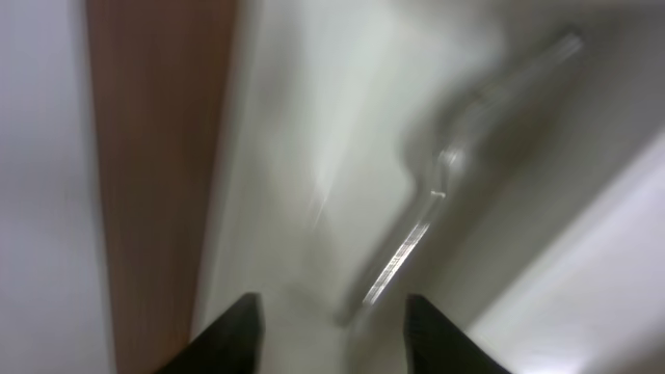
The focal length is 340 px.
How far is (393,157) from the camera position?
0.16 metres

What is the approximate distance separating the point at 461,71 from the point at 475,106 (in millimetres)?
15

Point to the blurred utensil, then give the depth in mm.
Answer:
[409,244], 176 mm

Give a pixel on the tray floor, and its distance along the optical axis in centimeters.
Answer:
[296, 126], 17.9 centimeters

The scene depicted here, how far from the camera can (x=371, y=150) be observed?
0.549 feet

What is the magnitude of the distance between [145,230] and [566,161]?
315 mm

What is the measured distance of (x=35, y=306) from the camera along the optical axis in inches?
12.61

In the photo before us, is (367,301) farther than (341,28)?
Yes

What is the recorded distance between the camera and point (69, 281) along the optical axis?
337mm

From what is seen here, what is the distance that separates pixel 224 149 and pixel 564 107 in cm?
17.9

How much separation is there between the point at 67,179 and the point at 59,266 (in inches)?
3.88

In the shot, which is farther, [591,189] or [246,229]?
[246,229]

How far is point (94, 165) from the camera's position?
29.4cm

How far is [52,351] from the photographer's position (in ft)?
1.22

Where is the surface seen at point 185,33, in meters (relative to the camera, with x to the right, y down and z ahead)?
(-0.085, -0.089, 0.197)

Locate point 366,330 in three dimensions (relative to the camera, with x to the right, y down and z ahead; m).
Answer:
(0.023, 0.092, 0.214)

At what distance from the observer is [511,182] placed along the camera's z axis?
0.467 feet

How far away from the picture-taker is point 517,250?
15.3 cm
